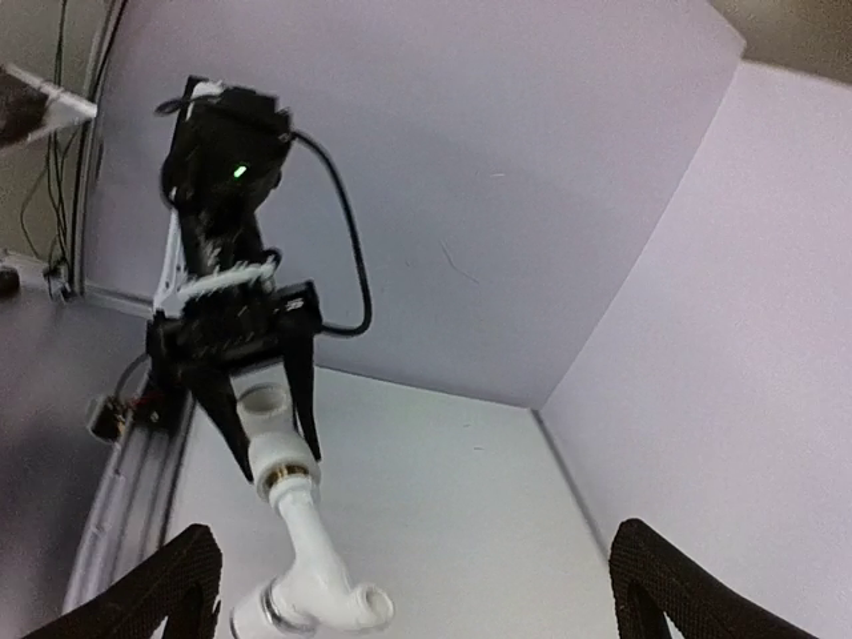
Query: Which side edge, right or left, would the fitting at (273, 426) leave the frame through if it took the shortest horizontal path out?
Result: left
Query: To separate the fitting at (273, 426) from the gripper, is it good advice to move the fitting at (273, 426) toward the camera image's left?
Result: yes
